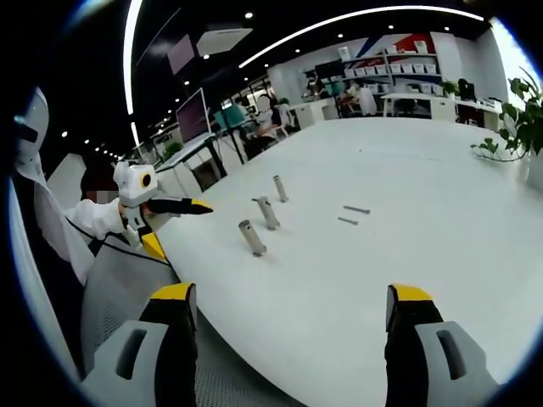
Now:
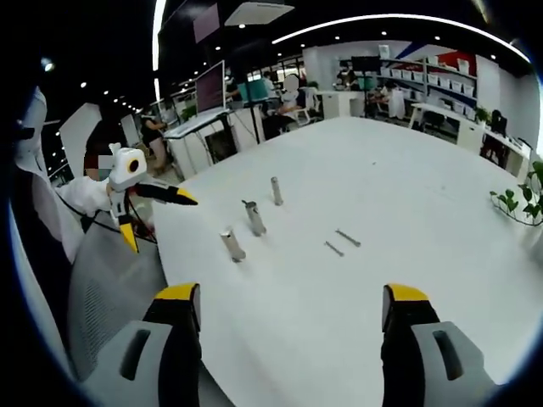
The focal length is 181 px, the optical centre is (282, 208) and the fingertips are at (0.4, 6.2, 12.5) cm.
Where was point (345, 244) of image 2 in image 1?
[356, 214]
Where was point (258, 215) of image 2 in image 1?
[270, 207]
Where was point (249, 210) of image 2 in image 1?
[261, 204]
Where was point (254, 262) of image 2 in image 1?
[275, 253]
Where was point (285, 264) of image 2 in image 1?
[306, 245]
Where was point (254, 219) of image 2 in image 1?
[268, 211]
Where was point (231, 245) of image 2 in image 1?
[251, 239]
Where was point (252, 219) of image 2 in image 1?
[265, 213]
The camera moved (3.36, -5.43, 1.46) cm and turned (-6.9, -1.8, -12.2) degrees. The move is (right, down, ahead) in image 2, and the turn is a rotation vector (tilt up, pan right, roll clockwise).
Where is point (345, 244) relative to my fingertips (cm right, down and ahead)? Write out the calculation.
Same point in image 1: (356, 214)
Lens distortion: small
With the camera's turn undone = (356, 214) rotated by (6.9, 1.8, 12.2) degrees = (362, 209)
Disparity in y = 209 - 244 = -35 px
Pixels from centre = 209 - 208 = 1 px
Depth = (focal length · move down - pixels from centre · move ahead) / disparity = (181 · (-5.43) - 1 · 1.46) / (-35) = (-982.83 - 1.46) / (-35) = -984.29 / (-35) = 28.1 cm
Right of the camera ≈ 10.4 cm
Down from the camera ≈ 5.9 cm
From the fingertips = (right, down, depth) - fingertips = (10.4, 5.9, 28.1) - (0.4, 6.2, 12.5) = (10.0, -0.3, 15.6) cm
Between the fingers? no
